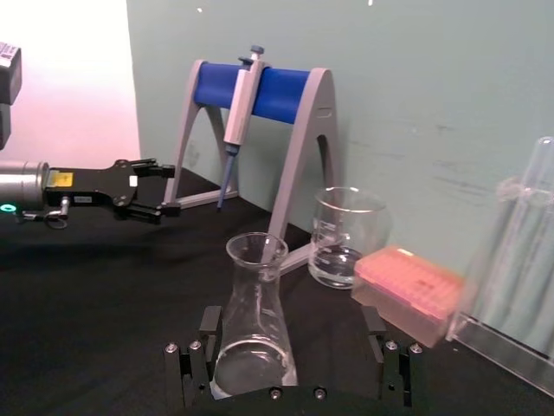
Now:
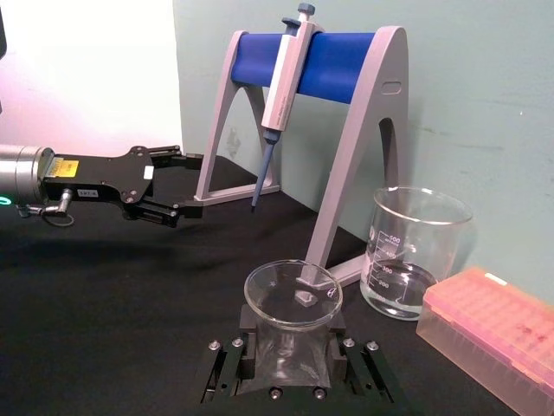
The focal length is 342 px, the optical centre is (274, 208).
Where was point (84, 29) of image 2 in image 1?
[41, 48]
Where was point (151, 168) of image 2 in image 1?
[135, 177]
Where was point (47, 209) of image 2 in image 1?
[50, 213]
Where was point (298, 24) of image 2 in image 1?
[251, 62]
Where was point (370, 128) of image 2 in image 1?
[310, 143]
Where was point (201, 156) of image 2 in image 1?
[173, 167]
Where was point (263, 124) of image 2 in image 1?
[225, 139]
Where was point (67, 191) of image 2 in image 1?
[66, 198]
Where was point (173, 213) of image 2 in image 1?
[157, 213]
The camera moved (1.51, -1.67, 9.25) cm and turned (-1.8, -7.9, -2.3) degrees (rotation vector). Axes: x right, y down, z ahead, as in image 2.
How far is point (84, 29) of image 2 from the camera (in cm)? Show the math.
Match in image 1: (41, 48)
Lens distortion: small
With the camera's turn undone = (41, 48) rotated by (1.8, 7.9, 2.3) degrees = (108, 40)
Shift in x = 108 − 84 = 24 px
Pixels from centre = 108 − 274 = -166 px
Depth = (focal length × move right − pixels from centre × move ahead) ÷ shift = (342 × 1.51 − (-166) × 9.25) ÷ 24 = (516.42 − (-1535.5)) ÷ 24 = 2051.92 ÷ 24 = 85.5 cm
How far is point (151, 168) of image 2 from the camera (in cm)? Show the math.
Match in image 1: (135, 177)
Lens distortion: small
With the camera's turn undone = (135, 177) rotated by (1.8, 7.9, 2.3) degrees = (188, 163)
Shift in x = 188 − 151 = 37 px
Pixels from centre = 188 − 274 = -86 px
Depth = (focal length × move right − pixels from centre × move ahead) ÷ shift = (342 × 1.51 − (-86) × 9.25) ÷ 37 = (516.42 − (-795.5)) ÷ 37 = 1311.92 ÷ 37 = 35.5 cm
